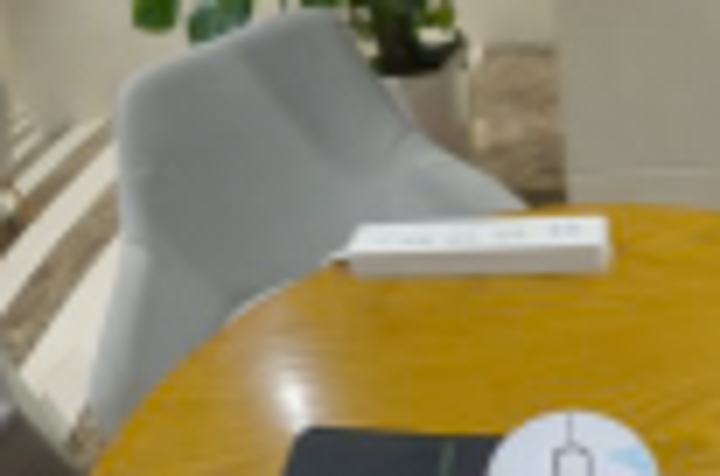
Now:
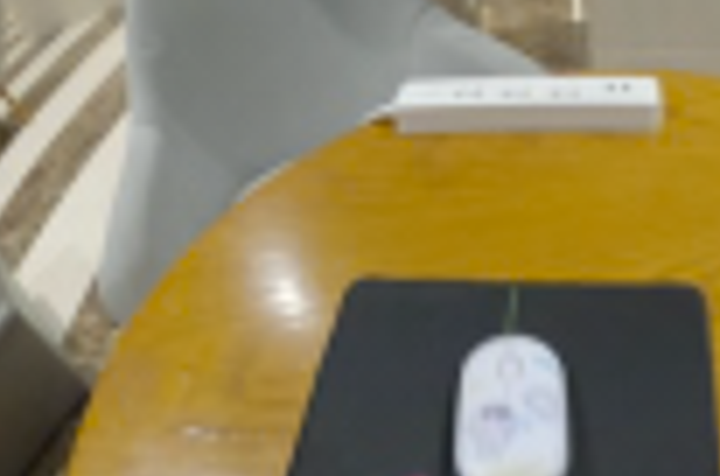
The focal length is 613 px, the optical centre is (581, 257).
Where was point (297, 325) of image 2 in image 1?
[254, 467]
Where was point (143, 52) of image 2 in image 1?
[133, 172]
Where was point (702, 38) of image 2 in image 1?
[677, 155]
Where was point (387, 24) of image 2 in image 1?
[369, 150]
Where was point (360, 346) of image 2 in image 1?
out of view
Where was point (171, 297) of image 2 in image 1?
[142, 430]
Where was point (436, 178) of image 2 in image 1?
[388, 325]
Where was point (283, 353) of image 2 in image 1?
out of view
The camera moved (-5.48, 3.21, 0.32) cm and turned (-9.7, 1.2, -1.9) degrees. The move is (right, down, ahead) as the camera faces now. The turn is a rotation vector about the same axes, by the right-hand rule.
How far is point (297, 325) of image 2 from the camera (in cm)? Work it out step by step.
In image 1: (254, 467)
Lens distortion: too large to triangulate
Depth ≈ 39.2 cm
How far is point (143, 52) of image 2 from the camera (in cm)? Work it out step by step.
In image 1: (133, 172)
Lens distortion: too large to triangulate
Depth ≈ 79.9 cm
